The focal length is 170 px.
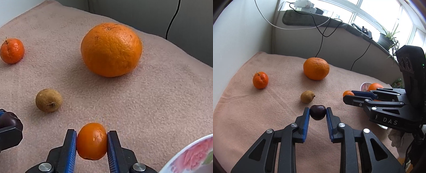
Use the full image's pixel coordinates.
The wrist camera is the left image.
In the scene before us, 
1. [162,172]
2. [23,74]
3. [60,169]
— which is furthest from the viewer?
[23,74]

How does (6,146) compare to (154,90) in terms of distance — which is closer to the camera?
(6,146)

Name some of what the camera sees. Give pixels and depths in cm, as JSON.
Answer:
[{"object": "cherry", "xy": [10, 119], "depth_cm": 12.5}, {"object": "blanket", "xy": [184, 111], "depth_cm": 17.3}]

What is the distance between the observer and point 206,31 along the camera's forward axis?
0.298 m

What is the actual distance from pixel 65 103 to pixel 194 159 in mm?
146

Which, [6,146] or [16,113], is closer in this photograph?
[6,146]

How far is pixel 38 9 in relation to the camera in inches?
12.71

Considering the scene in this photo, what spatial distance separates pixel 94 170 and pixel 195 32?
1.096ft

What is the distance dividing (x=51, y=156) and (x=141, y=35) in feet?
0.732

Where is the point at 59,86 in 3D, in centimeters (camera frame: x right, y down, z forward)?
(-5.7, 0.0, 20.1)

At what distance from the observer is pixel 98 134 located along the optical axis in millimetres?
112

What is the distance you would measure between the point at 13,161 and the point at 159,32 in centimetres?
38.9

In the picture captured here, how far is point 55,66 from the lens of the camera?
220 mm

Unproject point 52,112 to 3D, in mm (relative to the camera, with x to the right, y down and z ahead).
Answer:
(-60, 28, 177)

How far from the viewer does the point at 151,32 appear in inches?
15.72

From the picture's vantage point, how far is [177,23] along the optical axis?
1.093ft

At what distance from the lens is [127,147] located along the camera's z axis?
0.501ft

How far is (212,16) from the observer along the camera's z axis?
0.879 feet
